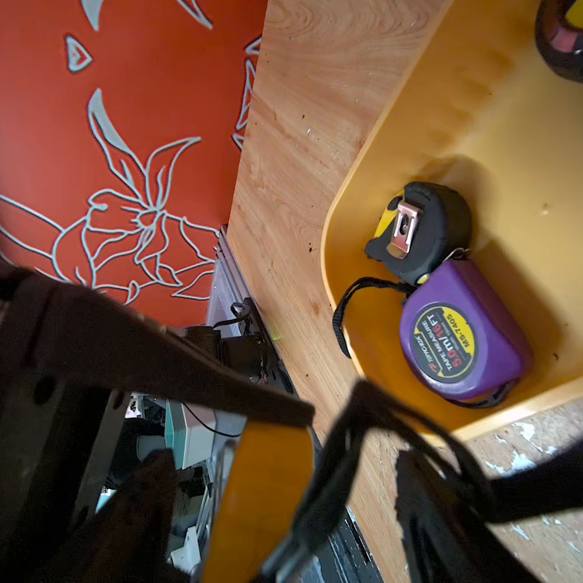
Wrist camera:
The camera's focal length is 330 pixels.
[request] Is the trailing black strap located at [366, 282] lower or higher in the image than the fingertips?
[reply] In the image, the trailing black strap located at [366, 282] appears higher than the fingertips.
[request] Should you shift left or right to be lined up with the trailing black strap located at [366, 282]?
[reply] The side of the gripper that the trailing black strap located at [366, 282] is on is the right.
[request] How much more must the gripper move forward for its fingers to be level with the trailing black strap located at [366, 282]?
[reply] The remaining forward travel before the fingers are even with the trailing black strap located at [366, 282] is 15.4 centimetres.
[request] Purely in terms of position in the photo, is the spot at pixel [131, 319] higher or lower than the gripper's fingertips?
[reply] In the photo, the spot at pixel [131, 319] appears higher than the gripper's fingertips.
